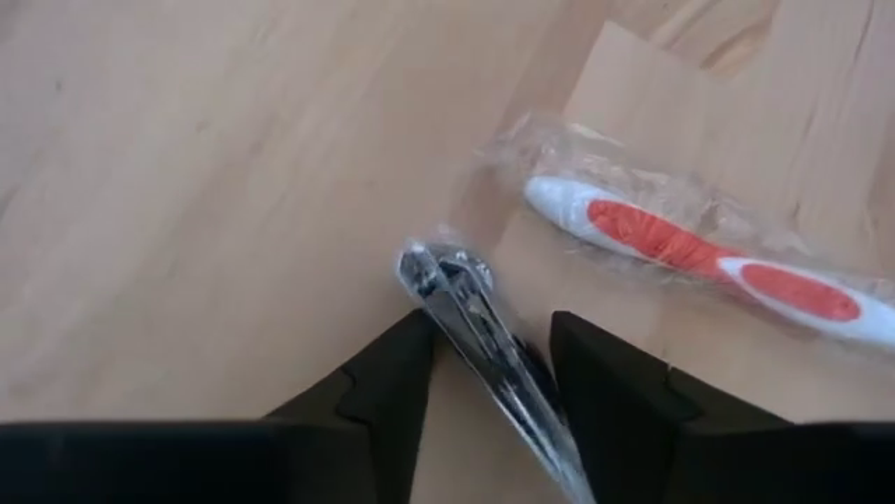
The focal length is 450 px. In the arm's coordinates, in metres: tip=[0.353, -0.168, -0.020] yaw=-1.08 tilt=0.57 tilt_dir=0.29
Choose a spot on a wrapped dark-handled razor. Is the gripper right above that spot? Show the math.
Wrapped dark-handled razor: at (469, 315)
Where the gripper would land: (493, 335)
Error right in the picture ≈ -0.009 m
Error up in the picture ≈ 0.002 m
Picture right, in the arm's axes = (cos(yaw), sin(yaw)) = (cos(-1.08), sin(-1.08)) = (0.471, -0.882)
Picture up, in the arm's axes = (-sin(yaw), cos(yaw)) = (0.882, 0.471)
Move = error right × picture right + error up × picture up = -0.009 × (0.471, -0.882) + 0.002 × (0.882, 0.471) = (-0.002, 0.009) m
New position = tip + move = (0.353, -0.168) + (-0.002, 0.009) = (0.351, -0.159) m
Distance to move = √((-0.002)² + 0.009²) = 0.009 m
Lined up (within 0.02 m)? 0.009 < 0.02, so yes
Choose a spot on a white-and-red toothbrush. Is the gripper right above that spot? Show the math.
White-and-red toothbrush: at (699, 252)
Where the gripper would land: (493, 335)
Error right in the picture ≈ 0.044 m
Error up in the picture ≈ 0.017 m
Picture right, in the arm's axes = (cos(yaw), sin(yaw)) = (cos(-1.08), sin(-1.08)) = (0.471, -0.882)
Picture up, in the arm's axes = (-sin(yaw), cos(yaw)) = (0.882, 0.471)
Move = error right × picture right + error up × picture up = 0.044 × (0.471, -0.882) + 0.017 × (0.882, 0.471) = (0.036, -0.031) m
New position = tip + move = (0.353, -0.168) + (0.036, -0.031) = (0.389, -0.199) m
Distance to move = √(0.036² + (-0.031)²) = 0.048 m
Lined up (within 0.02 m)? 0.048 ≥ 0.02, so no
